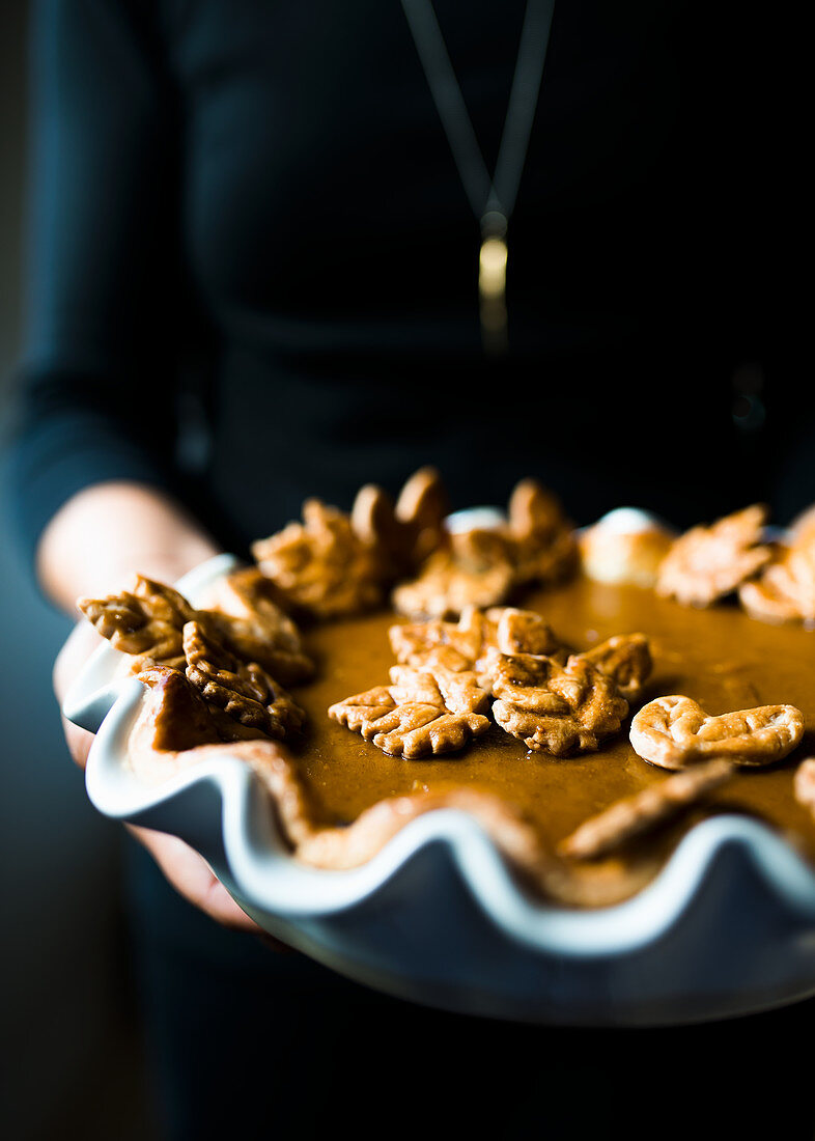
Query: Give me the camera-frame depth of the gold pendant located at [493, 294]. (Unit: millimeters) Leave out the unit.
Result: 513
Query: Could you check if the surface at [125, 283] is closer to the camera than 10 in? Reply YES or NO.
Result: NO
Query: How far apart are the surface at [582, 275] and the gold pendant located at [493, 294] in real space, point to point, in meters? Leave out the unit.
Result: 0.034
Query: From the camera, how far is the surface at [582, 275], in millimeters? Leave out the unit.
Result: 507
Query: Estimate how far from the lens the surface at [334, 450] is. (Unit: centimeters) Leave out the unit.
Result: 52.4
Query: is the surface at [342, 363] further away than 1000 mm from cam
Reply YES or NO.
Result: NO
